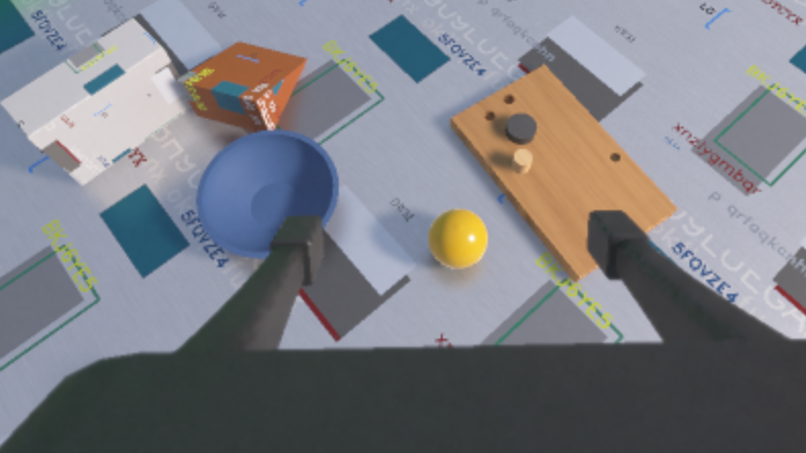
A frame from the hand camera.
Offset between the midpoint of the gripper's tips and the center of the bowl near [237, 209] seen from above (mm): 137 mm
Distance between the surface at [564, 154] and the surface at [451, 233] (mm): 101 mm
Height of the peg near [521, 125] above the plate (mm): 8 mm
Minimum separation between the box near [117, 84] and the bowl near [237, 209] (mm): 56 mm
